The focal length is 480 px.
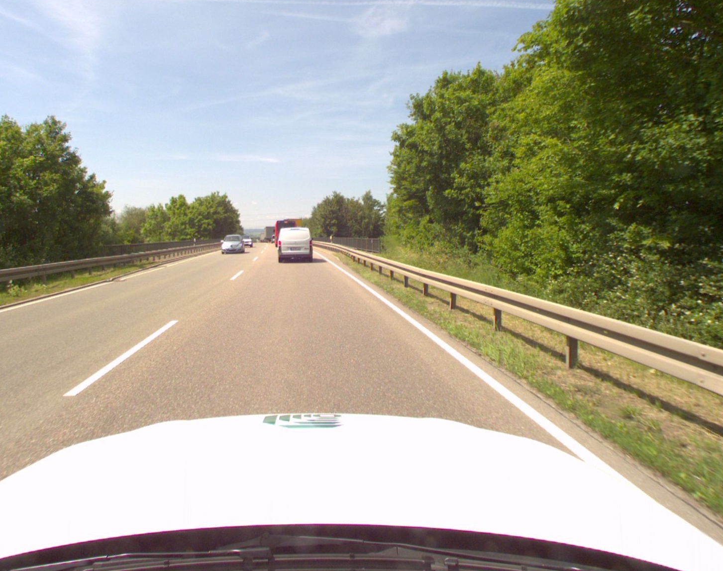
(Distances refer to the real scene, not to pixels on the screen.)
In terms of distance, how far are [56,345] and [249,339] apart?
9.02ft

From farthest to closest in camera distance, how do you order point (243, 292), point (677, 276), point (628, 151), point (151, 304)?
point (243, 292) → point (151, 304) → point (677, 276) → point (628, 151)

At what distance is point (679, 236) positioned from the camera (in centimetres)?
849

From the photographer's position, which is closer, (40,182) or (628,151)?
(628,151)

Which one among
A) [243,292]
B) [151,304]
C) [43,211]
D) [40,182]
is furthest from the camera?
[43,211]

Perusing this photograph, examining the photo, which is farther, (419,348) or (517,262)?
(517,262)

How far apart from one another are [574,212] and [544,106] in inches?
127

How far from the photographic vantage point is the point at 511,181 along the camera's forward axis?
13068mm

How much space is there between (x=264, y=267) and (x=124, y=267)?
6.32 metres

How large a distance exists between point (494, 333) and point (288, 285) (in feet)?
29.1

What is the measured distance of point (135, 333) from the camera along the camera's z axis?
287 inches

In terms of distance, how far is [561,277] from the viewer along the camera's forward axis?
1064 centimetres

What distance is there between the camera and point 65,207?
2307 centimetres

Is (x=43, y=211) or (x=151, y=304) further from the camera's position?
(x=43, y=211)

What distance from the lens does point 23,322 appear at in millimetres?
8288

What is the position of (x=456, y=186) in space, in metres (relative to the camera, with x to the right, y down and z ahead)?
(3.13, -3.37, 16.87)

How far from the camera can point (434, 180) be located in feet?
66.9

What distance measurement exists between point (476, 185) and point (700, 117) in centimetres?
794

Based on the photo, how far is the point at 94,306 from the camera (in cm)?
1020

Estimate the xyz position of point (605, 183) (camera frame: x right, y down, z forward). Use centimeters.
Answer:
(403, -174, 866)

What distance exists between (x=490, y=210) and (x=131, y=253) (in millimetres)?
17610

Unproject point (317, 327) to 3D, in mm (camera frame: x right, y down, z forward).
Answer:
(-777, 654, 7957)

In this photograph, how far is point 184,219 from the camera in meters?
69.9
